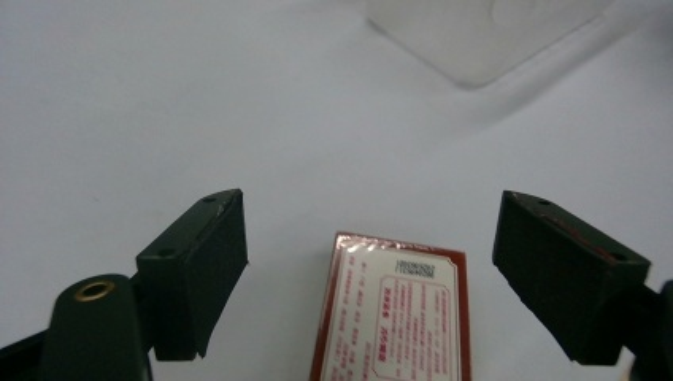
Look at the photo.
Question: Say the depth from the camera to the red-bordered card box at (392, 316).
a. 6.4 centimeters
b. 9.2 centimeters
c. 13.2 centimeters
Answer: c

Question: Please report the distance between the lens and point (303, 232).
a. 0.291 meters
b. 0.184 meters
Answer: b

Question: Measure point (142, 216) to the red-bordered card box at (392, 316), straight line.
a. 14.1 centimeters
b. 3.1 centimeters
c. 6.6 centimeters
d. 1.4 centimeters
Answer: a

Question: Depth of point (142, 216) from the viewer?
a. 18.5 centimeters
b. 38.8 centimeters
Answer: a

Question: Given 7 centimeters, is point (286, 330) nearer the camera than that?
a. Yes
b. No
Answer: b

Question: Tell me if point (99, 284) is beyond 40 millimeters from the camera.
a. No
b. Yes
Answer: b

